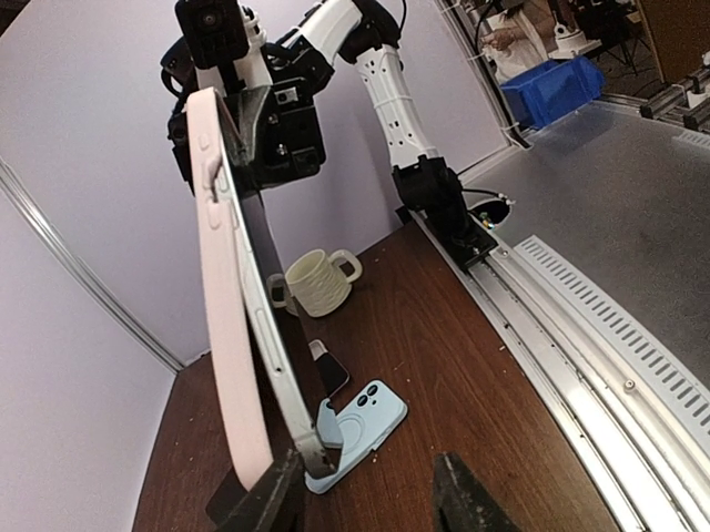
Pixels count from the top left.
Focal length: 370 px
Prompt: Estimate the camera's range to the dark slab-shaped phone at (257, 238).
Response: It's 115mm away.

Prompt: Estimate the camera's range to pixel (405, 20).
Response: It's 620mm away.

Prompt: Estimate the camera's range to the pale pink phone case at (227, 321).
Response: It's 98mm away.

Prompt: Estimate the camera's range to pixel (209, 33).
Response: It's 171mm away.

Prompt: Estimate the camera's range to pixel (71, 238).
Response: It's 725mm away.

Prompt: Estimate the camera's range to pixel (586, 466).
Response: It's 248mm away.

